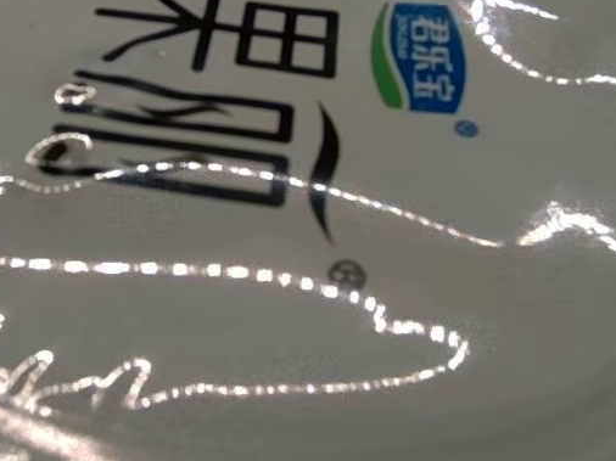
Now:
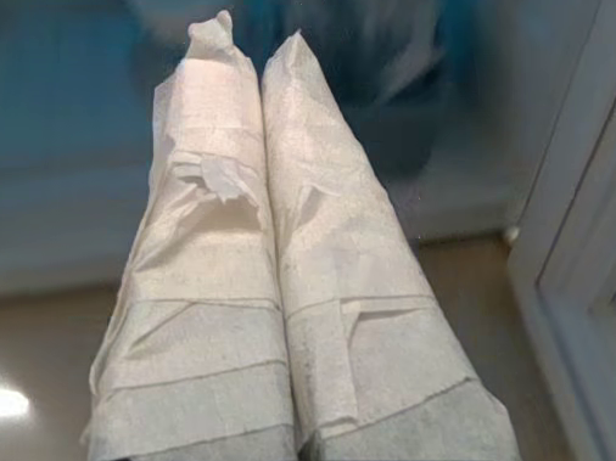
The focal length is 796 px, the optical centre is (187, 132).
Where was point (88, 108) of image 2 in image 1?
out of view
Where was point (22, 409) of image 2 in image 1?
out of view
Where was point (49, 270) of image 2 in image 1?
out of view
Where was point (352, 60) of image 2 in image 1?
out of view
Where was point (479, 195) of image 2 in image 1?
out of view
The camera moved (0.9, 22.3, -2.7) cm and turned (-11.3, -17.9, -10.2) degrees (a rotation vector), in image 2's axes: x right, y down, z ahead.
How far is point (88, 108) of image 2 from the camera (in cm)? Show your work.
Same point in image 1: out of view, so can't triangulate
Estimated depth: about 50.7 cm
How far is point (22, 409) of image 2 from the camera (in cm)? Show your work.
Same point in image 1: out of view, so can't triangulate
Estimated depth: about 45.4 cm
